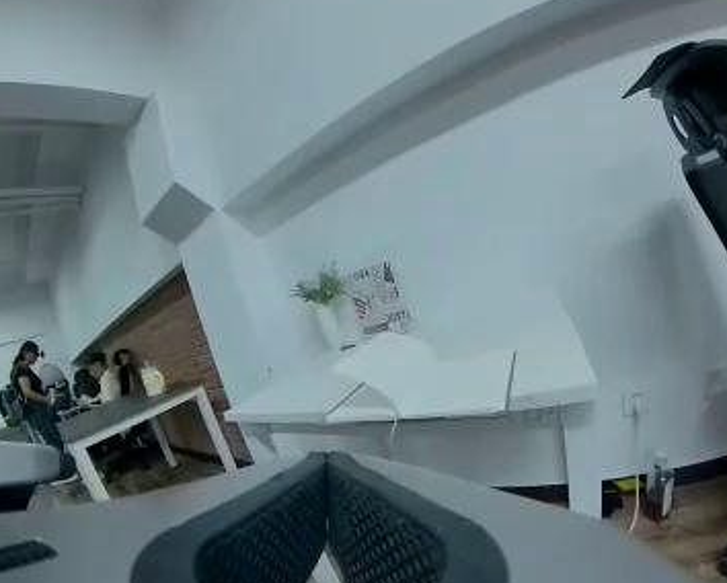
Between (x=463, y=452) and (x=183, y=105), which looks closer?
(x=463, y=452)

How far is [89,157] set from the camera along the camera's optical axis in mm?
2144

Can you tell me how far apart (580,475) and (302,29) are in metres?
1.40

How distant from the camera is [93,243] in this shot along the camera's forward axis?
232.1 cm

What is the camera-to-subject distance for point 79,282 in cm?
282.0

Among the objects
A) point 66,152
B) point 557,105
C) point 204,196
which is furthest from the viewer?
point 66,152

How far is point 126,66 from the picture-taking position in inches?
41.96

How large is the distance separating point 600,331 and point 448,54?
0.89m

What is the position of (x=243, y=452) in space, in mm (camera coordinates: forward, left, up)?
(1818, 783, -1081)

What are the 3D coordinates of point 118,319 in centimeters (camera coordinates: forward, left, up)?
(233.1, 224.8, -24.8)

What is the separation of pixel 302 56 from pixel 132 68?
979mm

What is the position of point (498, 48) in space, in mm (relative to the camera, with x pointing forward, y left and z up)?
(754, -409, 708)

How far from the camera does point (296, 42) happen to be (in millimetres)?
919

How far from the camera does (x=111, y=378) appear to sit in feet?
7.30

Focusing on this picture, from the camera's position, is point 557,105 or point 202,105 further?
point 202,105

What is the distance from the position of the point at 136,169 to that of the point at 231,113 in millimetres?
621

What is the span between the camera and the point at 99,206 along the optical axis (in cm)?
212.5

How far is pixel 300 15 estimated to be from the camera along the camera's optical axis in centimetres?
88.9

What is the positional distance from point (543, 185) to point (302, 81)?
32.91 inches

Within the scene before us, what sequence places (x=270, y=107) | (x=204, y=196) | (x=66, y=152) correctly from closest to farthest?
(x=270, y=107)
(x=204, y=196)
(x=66, y=152)

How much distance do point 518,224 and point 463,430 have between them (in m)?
0.72

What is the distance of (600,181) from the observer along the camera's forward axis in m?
0.74

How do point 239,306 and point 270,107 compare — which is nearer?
point 270,107
